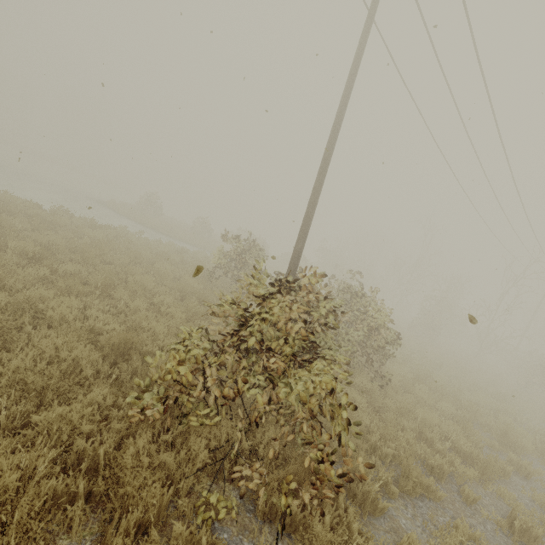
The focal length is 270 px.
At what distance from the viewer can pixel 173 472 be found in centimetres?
316

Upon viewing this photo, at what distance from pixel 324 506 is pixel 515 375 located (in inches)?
1219

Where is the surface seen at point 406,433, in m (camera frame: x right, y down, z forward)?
(2.91, 3.50, 5.91)

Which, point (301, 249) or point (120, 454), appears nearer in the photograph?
point (120, 454)

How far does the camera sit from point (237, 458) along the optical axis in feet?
12.8

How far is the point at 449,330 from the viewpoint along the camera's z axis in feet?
100.0

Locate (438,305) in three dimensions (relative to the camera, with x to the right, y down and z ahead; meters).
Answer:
(16.85, 3.32, 27.58)

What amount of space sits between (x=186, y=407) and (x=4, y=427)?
1915 mm

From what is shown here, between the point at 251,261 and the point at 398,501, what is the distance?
8.70 meters

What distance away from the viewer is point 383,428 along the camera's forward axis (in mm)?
5766

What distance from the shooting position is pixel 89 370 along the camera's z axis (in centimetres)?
402

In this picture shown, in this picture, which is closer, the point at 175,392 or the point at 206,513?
the point at 206,513

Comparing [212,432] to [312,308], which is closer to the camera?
[212,432]

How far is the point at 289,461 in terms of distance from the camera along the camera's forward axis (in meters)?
4.30

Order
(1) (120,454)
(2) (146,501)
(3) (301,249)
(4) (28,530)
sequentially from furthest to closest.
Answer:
(3) (301,249) → (1) (120,454) → (2) (146,501) → (4) (28,530)

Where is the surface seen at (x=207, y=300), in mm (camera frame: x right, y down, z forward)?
(-2189, 930, 9156)

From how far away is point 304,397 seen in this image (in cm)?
303

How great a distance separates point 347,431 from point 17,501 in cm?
310

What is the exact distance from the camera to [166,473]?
321 centimetres

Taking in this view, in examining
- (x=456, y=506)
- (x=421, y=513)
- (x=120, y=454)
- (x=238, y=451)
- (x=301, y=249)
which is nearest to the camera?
(x=120, y=454)

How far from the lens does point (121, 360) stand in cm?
476

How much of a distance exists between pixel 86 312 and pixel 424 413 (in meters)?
8.64
